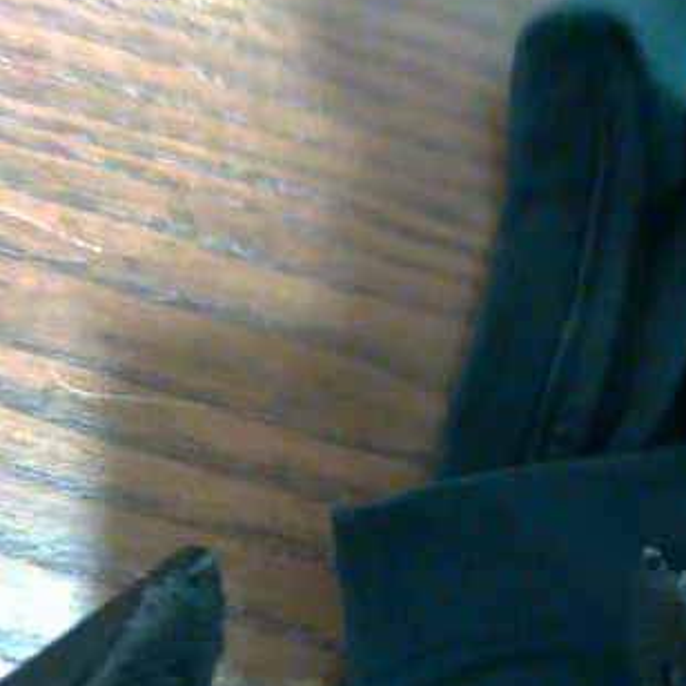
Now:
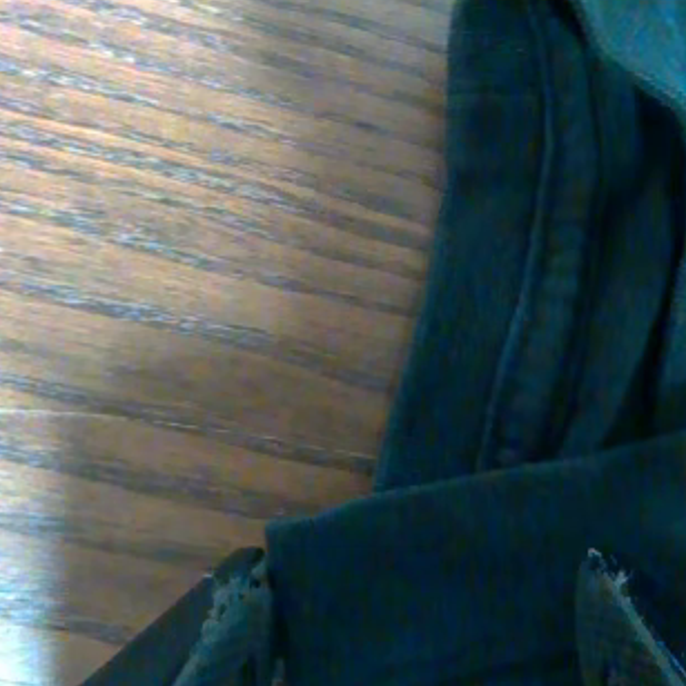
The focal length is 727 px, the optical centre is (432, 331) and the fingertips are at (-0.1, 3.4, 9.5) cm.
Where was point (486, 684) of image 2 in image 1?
[534, 664]
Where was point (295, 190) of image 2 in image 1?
[364, 201]
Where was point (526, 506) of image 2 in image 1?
[577, 498]
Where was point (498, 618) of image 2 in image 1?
[548, 603]
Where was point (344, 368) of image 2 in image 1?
[405, 366]
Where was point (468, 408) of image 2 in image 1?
[522, 406]
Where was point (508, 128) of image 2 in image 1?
[565, 148]
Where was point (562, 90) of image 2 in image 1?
[615, 114]
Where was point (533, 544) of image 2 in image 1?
[583, 535]
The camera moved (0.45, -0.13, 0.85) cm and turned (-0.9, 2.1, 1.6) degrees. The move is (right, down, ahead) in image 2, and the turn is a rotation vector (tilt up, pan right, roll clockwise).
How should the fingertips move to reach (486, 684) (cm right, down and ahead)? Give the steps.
Same point in image 1: (534, 664)
Lens distortion: small
Without the rotation = (534, 664) rotated by (0.9, -2.1, -1.6) degrees = (515, 646)
Shift in y = 646 - 684 = -38 px
Pixels from centre = 646 - 331 = 315 px
Depth = (focal length * move down - pixels from centre * move ahead) / shift = (727 * (-0.13) - 315 * 0.85) / (-38) = (-94.51 - 267.75) / (-38) = -362.26 / (-38) = 9.5 cm
Right of the camera = (x - centre x) * depth / focal length = (486 - 432) * 9.5 / 727 = 0.7 cm
Down from the camera = (y - centre y) * depth / focal length = (684 - 331) * 9.5 / 727 = 4.6 cm
From the fingertips = (right, down, depth) - fingertips = (0.7, 4.6, 9.5) - (-0.1, 3.4, 9.5) = (0.8, 1.2, 0.0) cm
Is that point where the fingertips would close? maybe
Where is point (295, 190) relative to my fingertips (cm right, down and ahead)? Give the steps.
Same point in image 1: (364, 201)
Lens distortion: small
Without the rotation = (364, 201) rotated by (0.9, -2.1, -1.6) degrees = (333, 191)
Shift in x = 333 - 295 = 38 px
Pixels from centre = 333 - 432 = -99 px
Depth = (focal length * move right - pixels from centre * move ahead) / shift = (727 * 0.45 - (-99) * 0.85) / 38 = (327.15 - (-84.15)) / 38 = 411.3 / 38 = 10.8 cm
Right of the camera = (x - centre x) * depth / focal length = (295 - 432) * 10.8 / 727 = -2.0 cm
Down from the camera = (y - centre y) * depth / focal length = (190 - 331) * 10.8 / 727 = -2.1 cm
From the fingertips = (right, down, depth) - fingertips = (-2.0, -2.1, 10.8) - (-0.1, 3.4, 9.5) = (-1.9, -5.5, 1.3) cm
Is that point where the fingertips would close? no
